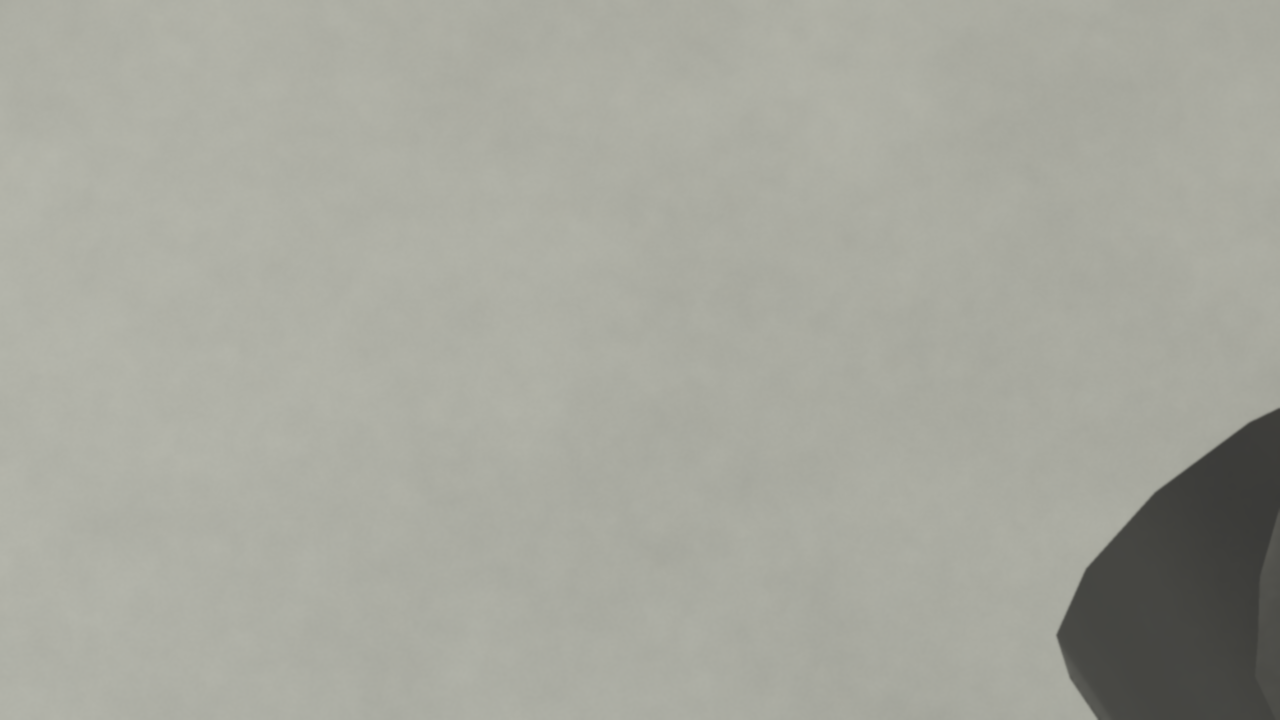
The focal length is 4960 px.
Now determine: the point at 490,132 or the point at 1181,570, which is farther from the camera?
Out of the point at 490,132 and the point at 1181,570, the one further from the camera is the point at 490,132.
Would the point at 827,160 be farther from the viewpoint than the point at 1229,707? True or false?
true
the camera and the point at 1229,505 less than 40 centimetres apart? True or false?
false
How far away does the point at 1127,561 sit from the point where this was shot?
The point at 1127,561 sits 81.7 centimetres from the camera.
